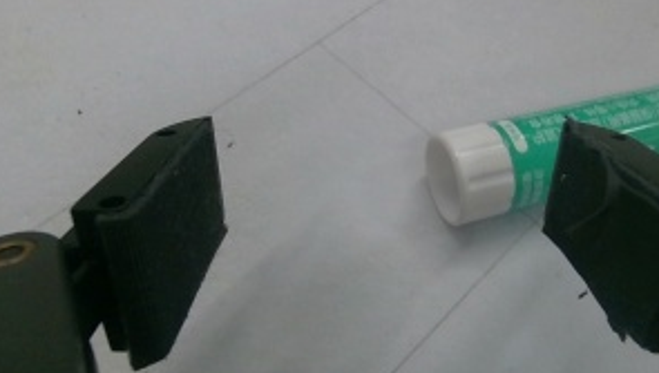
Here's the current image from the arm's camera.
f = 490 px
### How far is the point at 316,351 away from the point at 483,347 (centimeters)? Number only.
4.2

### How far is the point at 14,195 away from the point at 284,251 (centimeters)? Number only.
7.8

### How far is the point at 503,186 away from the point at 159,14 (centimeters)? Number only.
13.3

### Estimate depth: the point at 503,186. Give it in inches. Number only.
4.6

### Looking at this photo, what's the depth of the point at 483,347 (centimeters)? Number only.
11.9

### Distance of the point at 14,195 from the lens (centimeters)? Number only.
14.0

